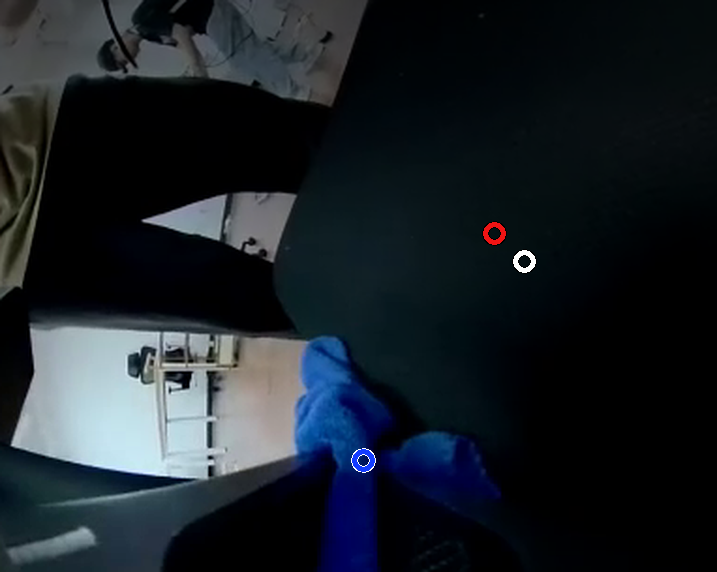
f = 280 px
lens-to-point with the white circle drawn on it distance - 8.9 cm.
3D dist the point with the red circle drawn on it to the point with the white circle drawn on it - 1.6 cm.
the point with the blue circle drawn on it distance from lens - 8.9 cm.
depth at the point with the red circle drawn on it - 9.9 cm.
